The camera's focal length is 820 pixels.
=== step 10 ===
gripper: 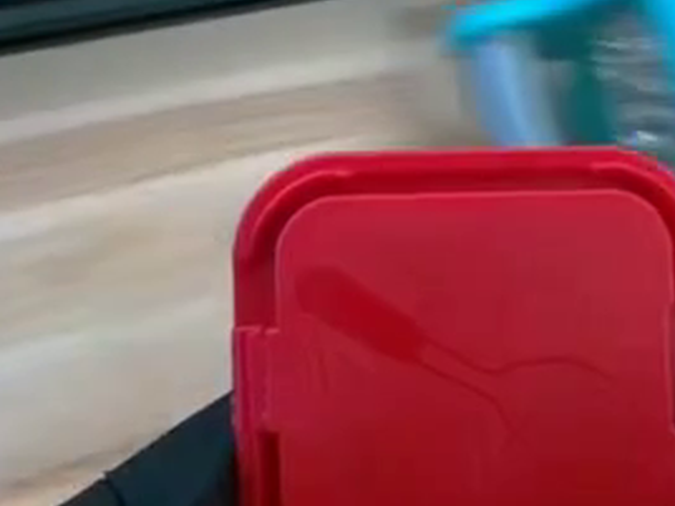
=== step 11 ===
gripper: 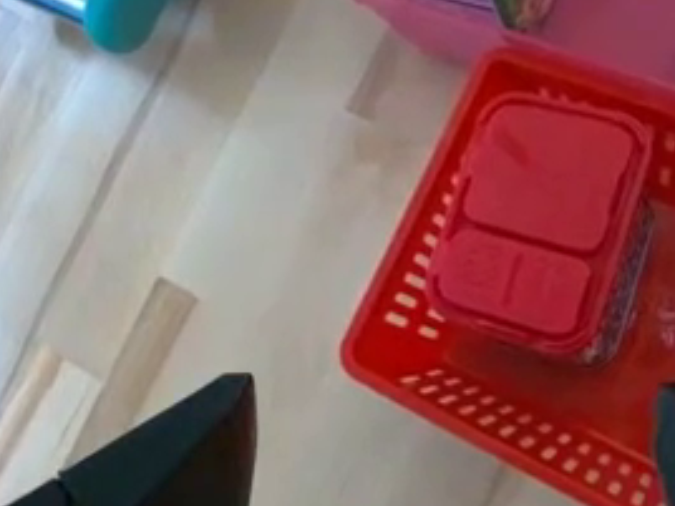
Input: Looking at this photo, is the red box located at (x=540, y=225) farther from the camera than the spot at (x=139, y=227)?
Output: Nope
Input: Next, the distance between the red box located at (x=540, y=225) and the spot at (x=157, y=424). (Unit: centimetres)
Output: 14.1
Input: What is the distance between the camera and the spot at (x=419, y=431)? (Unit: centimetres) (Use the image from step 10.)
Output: 7.4
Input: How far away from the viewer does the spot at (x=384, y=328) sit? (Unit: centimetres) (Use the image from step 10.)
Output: 7.5
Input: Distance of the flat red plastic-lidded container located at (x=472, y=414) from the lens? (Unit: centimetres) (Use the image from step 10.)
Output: 7.3
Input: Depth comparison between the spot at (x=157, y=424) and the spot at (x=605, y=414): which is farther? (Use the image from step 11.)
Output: spot at (x=605, y=414)
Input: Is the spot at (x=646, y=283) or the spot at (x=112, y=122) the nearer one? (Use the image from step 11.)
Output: spot at (x=646, y=283)
